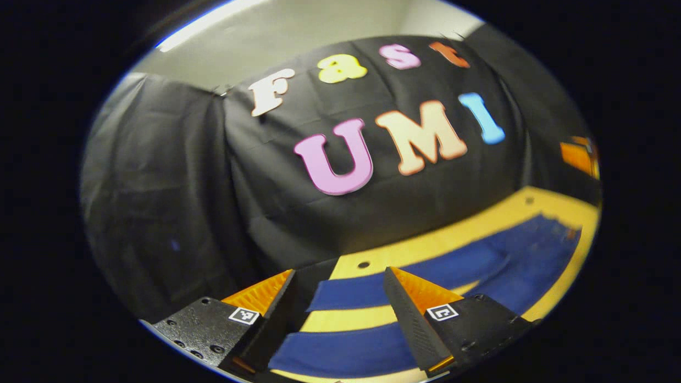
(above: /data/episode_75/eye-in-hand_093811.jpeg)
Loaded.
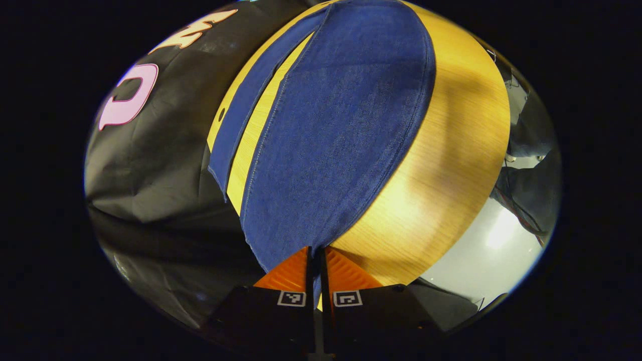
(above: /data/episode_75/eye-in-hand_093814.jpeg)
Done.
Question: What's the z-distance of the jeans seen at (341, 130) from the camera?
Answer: Approx. 5.3 inches.

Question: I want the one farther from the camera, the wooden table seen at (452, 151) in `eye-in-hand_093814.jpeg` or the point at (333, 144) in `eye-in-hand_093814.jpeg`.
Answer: The point at (333, 144) in `eye-in-hand_093814.jpeg`.

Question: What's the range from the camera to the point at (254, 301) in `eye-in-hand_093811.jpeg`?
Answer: Approx. 2.9 inches.

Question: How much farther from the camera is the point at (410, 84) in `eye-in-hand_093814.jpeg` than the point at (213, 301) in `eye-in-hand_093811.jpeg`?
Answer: 1.1 inches.

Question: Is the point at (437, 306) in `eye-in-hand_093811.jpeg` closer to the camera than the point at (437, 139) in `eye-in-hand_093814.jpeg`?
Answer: Yes.

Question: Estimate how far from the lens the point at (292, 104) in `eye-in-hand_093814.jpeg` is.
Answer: Approx. 7.3 inches.

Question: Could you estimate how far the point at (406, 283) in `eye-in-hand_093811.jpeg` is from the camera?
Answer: Approx. 4.0 inches.

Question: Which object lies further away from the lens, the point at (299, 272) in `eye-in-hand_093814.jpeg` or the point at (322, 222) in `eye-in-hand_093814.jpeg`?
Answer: The point at (322, 222) in `eye-in-hand_093814.jpeg`.

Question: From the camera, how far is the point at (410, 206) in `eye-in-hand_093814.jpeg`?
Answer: Approx. 3.8 inches.

